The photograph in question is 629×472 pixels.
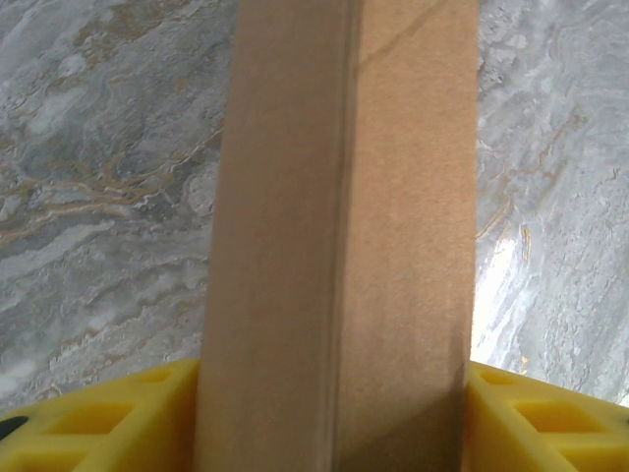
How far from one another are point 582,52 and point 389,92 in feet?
0.981

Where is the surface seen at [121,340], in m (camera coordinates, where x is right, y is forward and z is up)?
(-0.113, 0.218, -0.059)

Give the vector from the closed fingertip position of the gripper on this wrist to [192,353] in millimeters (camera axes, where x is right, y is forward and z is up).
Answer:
(-75, 130, -33)

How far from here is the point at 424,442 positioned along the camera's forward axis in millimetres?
74

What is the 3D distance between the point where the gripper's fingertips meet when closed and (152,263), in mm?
167

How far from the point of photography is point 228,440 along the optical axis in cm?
7.7

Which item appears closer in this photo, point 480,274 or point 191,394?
point 191,394

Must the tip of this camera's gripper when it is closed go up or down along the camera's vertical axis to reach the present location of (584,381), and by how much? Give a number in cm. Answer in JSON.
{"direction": "down", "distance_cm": 6.0}

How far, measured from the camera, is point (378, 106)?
7.7 cm

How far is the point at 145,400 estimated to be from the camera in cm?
6.9

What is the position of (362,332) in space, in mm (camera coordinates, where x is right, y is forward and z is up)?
(8, 71, -18)

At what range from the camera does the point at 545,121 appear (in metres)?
0.275

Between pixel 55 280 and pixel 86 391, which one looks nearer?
pixel 86 391

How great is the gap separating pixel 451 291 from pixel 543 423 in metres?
0.028

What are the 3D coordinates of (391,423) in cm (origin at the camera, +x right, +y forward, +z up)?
(1.4, 7.2, -3.5)

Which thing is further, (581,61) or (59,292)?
(581,61)

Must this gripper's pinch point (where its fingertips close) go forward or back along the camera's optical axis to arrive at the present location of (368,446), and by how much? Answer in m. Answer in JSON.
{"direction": "back", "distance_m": 0.024}

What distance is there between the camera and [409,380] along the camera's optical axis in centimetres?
7.4

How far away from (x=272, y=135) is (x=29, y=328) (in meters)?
0.212

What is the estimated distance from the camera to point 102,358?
21.5 centimetres

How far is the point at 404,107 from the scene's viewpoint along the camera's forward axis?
0.079 meters

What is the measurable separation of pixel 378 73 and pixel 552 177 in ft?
0.803

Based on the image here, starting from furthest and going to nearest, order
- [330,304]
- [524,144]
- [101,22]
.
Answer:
[524,144]
[101,22]
[330,304]

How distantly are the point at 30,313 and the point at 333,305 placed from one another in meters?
0.221

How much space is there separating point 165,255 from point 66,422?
0.559 feet

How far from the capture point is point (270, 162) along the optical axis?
82 millimetres

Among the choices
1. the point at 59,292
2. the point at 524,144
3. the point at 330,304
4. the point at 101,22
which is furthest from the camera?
the point at 524,144
